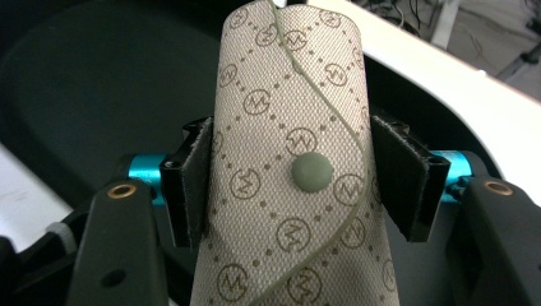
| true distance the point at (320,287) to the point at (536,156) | 190 mm |
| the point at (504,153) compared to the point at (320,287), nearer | the point at (320,287) |
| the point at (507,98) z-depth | 216 mm |
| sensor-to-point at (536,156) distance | 175 mm |
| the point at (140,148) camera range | 147 mm |
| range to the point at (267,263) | 73 mm |
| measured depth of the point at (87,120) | 153 mm |
